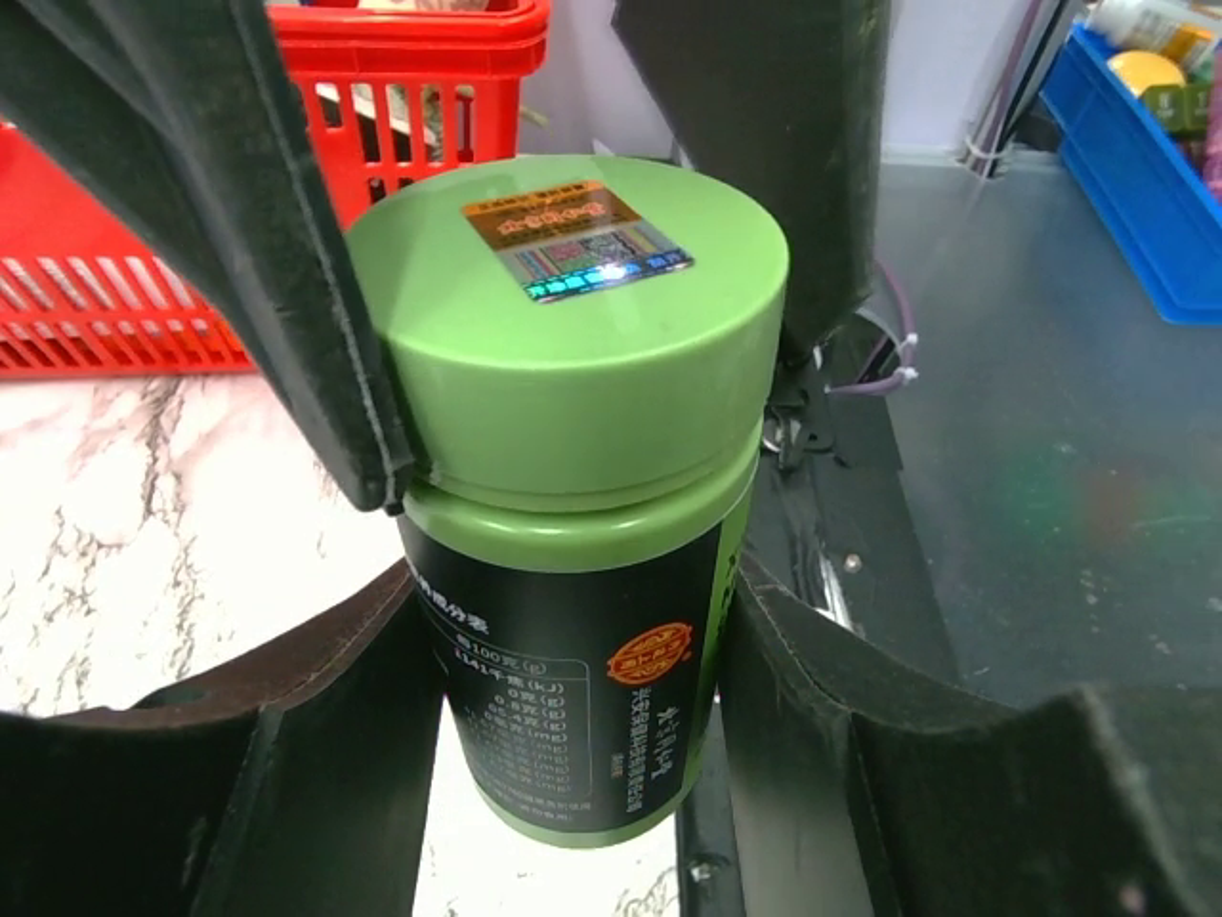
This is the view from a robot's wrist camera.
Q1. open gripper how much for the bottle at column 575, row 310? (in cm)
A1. 4.2 cm

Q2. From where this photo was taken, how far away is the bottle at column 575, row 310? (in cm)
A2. 6.9 cm

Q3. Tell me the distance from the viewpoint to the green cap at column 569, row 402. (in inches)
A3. 2.6 in

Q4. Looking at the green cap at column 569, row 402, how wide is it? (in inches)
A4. 1.5 in

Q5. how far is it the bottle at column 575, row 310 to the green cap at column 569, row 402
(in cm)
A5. 1.0 cm

